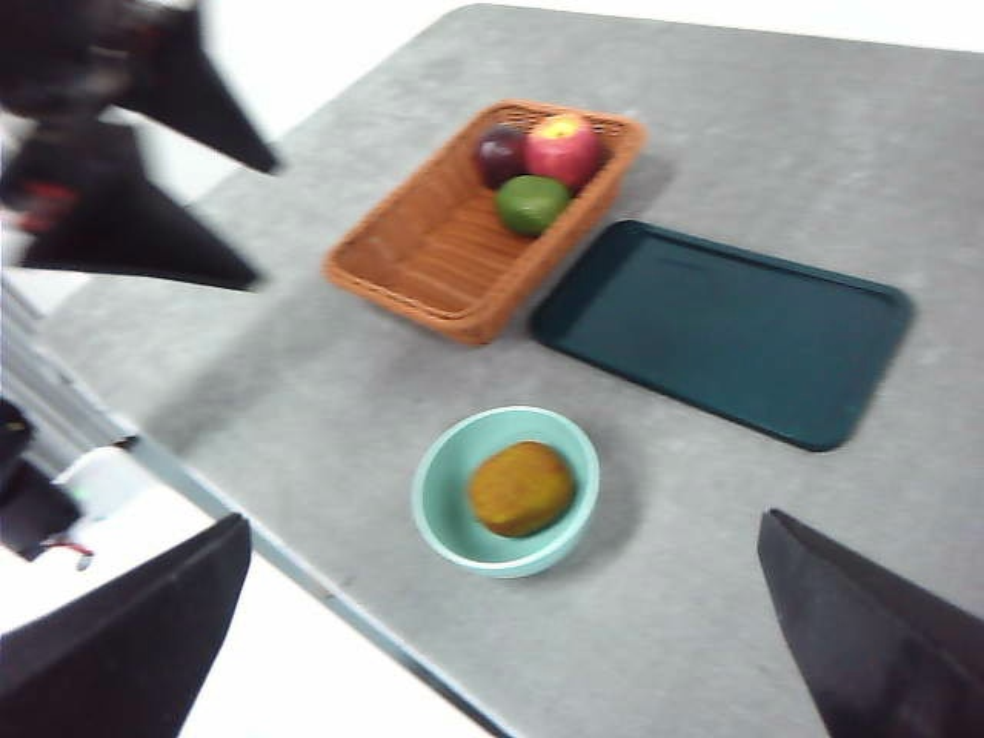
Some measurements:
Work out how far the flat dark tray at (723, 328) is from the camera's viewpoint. 21.9 inches
